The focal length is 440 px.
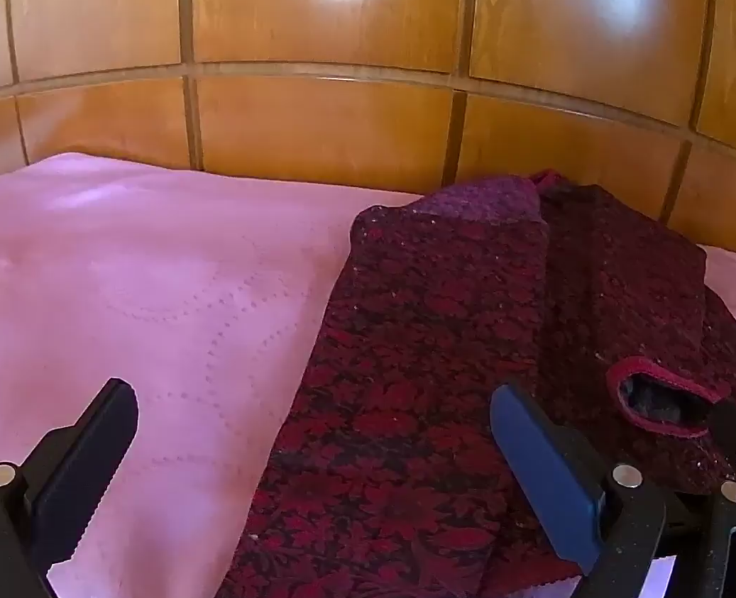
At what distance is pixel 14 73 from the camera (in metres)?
0.547

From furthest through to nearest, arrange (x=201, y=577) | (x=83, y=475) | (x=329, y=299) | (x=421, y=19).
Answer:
(x=421, y=19)
(x=329, y=299)
(x=201, y=577)
(x=83, y=475)

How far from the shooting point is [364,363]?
0.980ft

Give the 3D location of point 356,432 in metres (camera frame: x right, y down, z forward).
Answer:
(-0.005, 0.079, 0.251)

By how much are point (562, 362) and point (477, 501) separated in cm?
14.7

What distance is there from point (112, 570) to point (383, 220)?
1.287ft

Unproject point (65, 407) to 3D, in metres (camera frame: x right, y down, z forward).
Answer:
(-0.205, 0.080, 0.245)

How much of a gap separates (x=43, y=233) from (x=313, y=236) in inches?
12.55

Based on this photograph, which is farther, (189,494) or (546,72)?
(546,72)

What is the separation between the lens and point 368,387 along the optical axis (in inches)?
11.06

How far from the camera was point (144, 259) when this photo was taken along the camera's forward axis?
15.07 inches

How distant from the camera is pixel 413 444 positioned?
245mm

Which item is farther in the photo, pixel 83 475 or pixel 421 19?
pixel 421 19

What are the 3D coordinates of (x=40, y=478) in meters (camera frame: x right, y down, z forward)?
(-0.061, 0.037, 0.062)

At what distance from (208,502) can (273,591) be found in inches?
2.92

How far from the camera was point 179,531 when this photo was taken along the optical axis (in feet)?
0.661

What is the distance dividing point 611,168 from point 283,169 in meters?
0.508

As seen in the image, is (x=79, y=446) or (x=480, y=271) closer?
(x=79, y=446)

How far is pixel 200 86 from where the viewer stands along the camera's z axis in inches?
22.40

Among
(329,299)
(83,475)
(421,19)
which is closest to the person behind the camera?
(83,475)

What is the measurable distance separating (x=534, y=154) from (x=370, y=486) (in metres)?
0.536

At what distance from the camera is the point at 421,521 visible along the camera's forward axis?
202 millimetres

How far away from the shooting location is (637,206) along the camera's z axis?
60.4 centimetres
